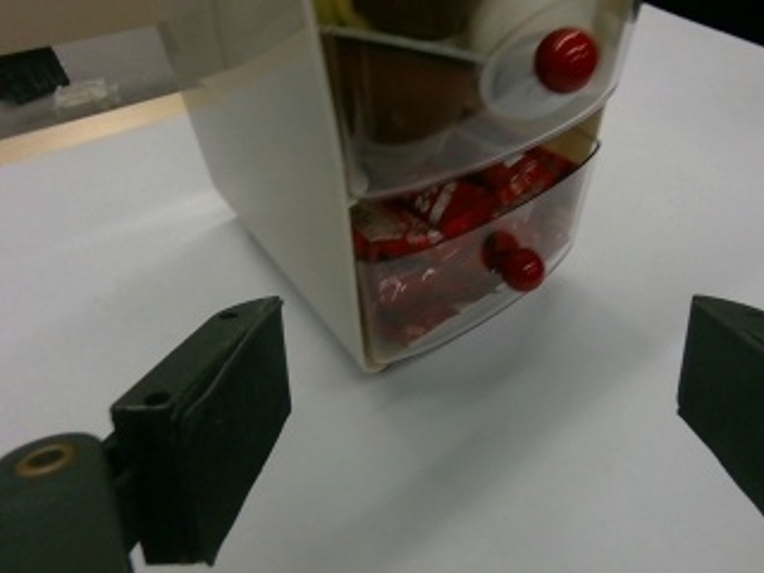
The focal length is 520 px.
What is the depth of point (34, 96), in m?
1.701
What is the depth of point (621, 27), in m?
0.174
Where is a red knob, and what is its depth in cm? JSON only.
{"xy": [569, 51], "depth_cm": 13.6}
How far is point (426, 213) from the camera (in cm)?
21.2
